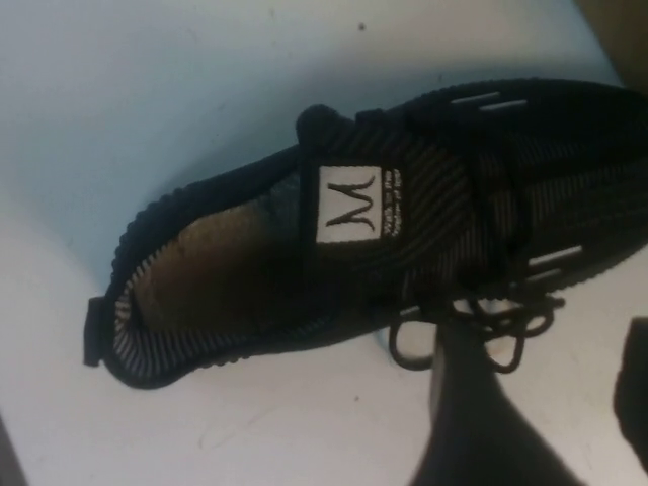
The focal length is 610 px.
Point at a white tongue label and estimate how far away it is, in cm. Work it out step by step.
Pixel: (351, 215)
Opposite edges: (357, 166), (357, 241)
Span in the image = 241 − 166 = 75 px
True span ≈ 2.8 cm
Depth = focal length × true span / span in the image = 610 × 2.8 / 75 = 22.8 cm
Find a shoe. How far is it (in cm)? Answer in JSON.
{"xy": [498, 189], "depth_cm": 24.5}
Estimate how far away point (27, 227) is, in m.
0.310
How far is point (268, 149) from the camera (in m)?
0.309
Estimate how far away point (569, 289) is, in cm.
30.1
